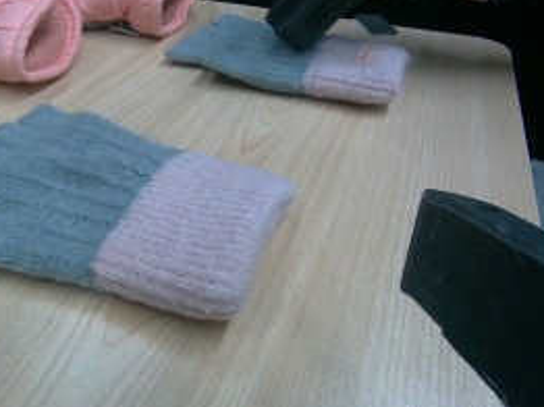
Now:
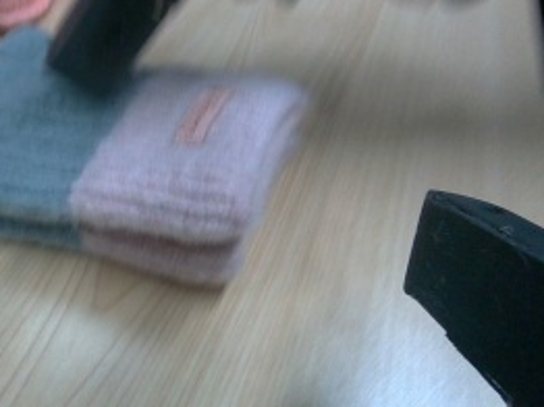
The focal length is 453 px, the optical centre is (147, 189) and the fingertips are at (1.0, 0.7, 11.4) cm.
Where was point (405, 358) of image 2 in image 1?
[399, 403]
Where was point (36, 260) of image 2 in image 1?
[50, 296]
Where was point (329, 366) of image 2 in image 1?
out of view
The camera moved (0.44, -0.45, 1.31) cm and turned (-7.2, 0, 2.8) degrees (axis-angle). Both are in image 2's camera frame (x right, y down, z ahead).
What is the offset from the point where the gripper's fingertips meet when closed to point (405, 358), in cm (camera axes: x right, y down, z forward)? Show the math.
In image 1: (399, 403)
Lens distortion: small
Without the rotation = (399, 403) rotated by (7.2, 0, -2.8) degrees = (395, 325)
Shift in y = 325 - 358 = -33 px
Pixels from centre = 325 - 189 = 136 px
Depth = (focal length · move down - pixels from centre · move ahead) / shift = (453 · (-0.45) - 136 · 1.31) / (-33) = (-203.85 - 178.16) / (-33) = -382.01 / (-33) = 11.6 cm
Right of the camera = (x - centre x) · depth / focal length = (405 - 147) · 11.6 / 453 = 6.6 cm
Down from the camera = (y - centre y) · depth / focal length = (358 - 189) · 11.6 / 453 = 4.3 cm
From the fingertips = (right, down, depth) - fingertips = (6.6, 4.3, 11.6) - (1.0, 0.7, 11.4) = (5.6, 3.6, 0.2) cm
Between the fingers? no
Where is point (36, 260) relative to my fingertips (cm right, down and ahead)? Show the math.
In image 1: (50, 296)
Lens distortion: small
Without the rotation = (50, 296) rotated by (7.2, 0, -2.8) degrees = (56, 242)
Shift in x = 56 - 36 = 20 px
Pixels from centre = 56 - 147 = -91 px
Depth = (focal length · move right - pixels from centre · move ahead) / shift = (453 · 0.44 - (-91) · 1.31) / 20 = (199.32 - (-119.21)) / 20 = 318.53 / 20 = 15.9 cm
Right of the camera = (x - centre x) · depth / focal length = (36 - 147) · 15.9 / 453 = -3.9 cm
Down from the camera = (y - centre y) · depth / focal length = (260 - 189) · 15.9 / 453 = 2.5 cm
From the fingertips = (right, down, depth) - fingertips = (-3.9, 2.5, 15.9) - (1.0, 0.7, 11.4) = (-4.9, 1.8, 4.5) cm
Between the fingers? no
